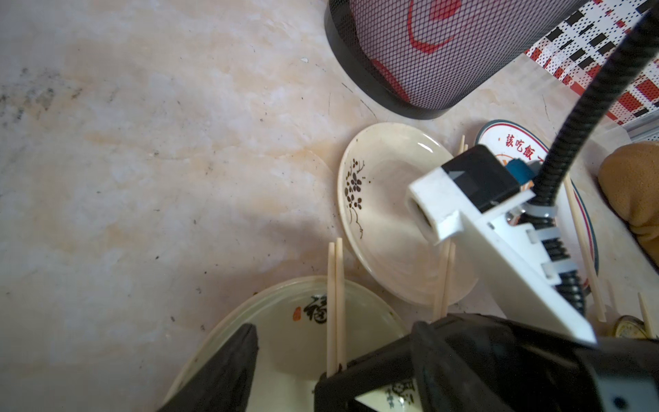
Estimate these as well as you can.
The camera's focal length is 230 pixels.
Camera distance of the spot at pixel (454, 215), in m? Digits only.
0.11
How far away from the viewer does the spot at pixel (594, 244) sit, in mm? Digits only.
283
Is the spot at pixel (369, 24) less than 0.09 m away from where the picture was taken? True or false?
false
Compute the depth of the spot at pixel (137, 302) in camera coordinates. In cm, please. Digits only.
12
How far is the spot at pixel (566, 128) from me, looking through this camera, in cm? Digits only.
9
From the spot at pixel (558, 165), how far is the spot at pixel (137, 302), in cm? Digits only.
21
